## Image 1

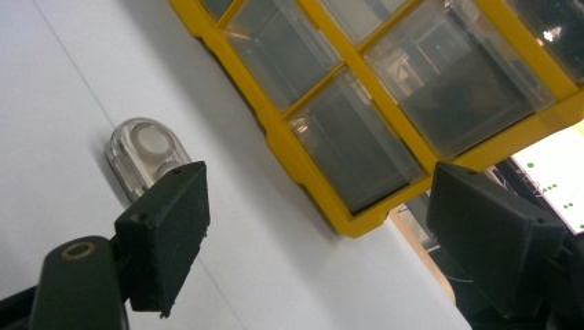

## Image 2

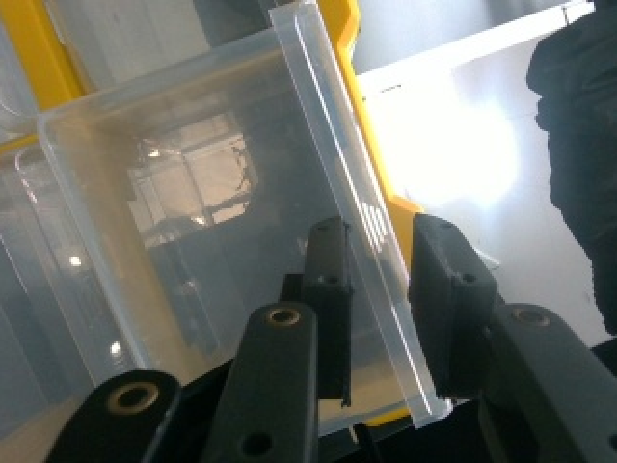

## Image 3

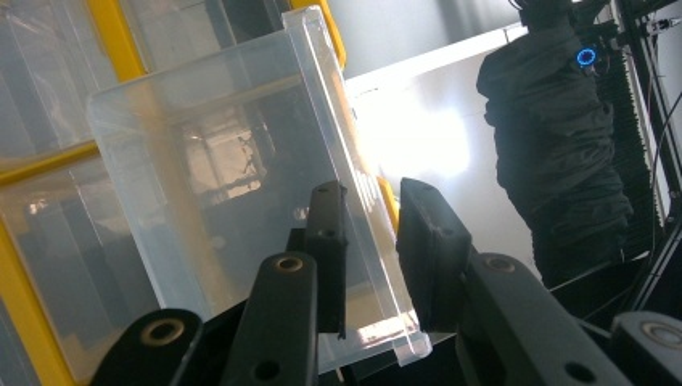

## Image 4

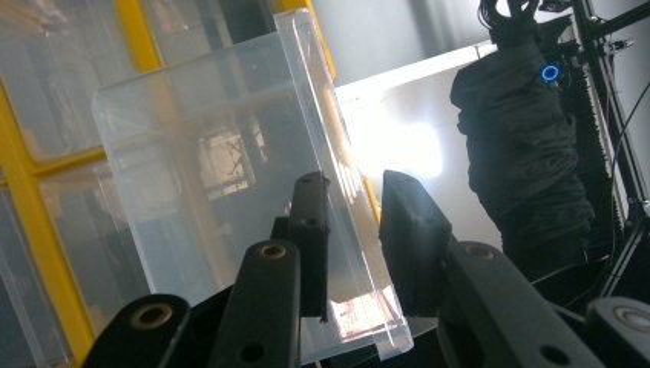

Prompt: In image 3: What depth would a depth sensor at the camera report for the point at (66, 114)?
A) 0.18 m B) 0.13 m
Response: A) 0.18 m

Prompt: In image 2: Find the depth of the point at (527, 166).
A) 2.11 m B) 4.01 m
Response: A) 2.11 m

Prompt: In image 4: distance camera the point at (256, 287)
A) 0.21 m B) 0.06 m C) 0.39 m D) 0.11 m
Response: B) 0.06 m

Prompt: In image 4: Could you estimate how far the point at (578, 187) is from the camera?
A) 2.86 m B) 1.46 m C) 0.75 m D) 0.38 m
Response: B) 1.46 m

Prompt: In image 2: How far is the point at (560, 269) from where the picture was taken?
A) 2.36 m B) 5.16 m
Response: A) 2.36 m

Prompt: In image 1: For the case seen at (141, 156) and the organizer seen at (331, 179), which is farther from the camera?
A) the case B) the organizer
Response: B) the organizer

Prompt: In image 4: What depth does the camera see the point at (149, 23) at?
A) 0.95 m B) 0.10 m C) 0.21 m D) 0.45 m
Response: C) 0.21 m

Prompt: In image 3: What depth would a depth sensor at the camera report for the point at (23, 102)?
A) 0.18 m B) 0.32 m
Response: A) 0.18 m

